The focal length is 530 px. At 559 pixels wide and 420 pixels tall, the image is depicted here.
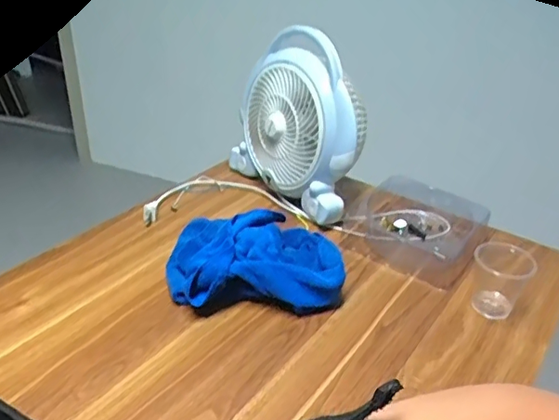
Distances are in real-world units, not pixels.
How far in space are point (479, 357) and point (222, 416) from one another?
0.962 ft

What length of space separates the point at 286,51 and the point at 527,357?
0.561m

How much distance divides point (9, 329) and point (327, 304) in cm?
36.7

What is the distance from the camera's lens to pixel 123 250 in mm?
750

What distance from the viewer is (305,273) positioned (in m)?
0.649

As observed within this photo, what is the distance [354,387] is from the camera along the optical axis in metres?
0.556

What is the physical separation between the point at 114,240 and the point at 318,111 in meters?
0.353

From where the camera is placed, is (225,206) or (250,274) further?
(225,206)

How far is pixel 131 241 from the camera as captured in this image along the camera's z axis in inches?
30.37

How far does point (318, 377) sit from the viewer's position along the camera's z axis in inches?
22.29

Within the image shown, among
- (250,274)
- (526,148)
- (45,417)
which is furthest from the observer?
(250,274)

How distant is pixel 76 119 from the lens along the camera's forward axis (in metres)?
2.751

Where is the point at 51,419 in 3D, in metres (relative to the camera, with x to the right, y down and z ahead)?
(-0.216, 0.199, 0.507)

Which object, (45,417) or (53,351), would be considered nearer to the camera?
(45,417)

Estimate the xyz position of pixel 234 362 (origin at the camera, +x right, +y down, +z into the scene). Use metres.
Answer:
(-0.048, 0.164, 0.575)

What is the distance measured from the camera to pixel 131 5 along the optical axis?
6.650ft

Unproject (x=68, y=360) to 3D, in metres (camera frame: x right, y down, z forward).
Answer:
(-0.228, 0.162, 0.576)

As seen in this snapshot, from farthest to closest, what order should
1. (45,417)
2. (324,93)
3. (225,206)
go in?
(225,206) > (324,93) > (45,417)

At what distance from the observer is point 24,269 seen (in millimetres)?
706

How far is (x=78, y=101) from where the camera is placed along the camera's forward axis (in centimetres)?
265.8

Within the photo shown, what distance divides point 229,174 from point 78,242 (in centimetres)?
30.8

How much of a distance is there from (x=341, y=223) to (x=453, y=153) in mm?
191

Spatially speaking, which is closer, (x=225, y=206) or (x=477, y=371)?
(x=477, y=371)
